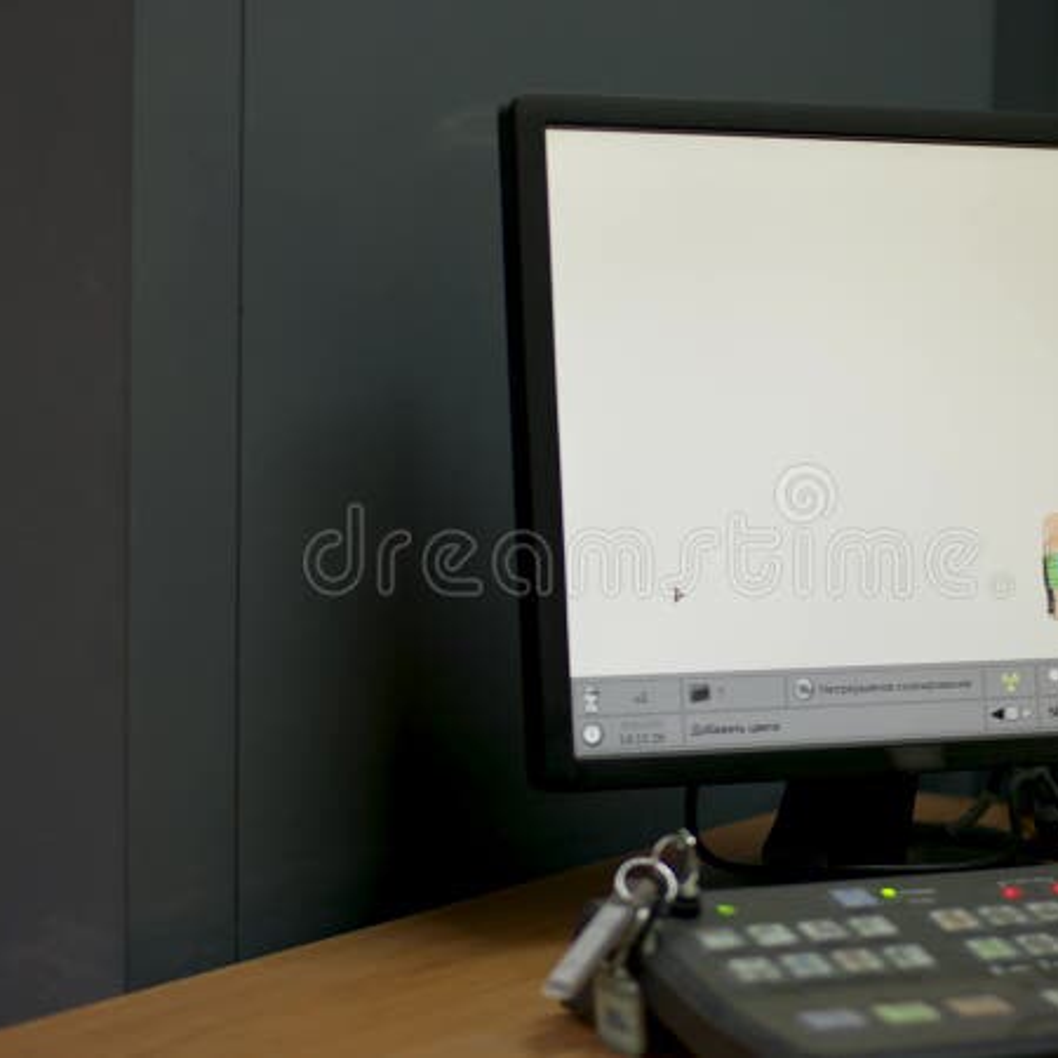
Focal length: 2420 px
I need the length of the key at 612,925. 72 millimetres.
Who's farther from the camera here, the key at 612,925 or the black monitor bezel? The black monitor bezel.
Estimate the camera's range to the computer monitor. 1208 millimetres.
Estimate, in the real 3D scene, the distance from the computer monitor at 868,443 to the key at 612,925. 326 millimetres.
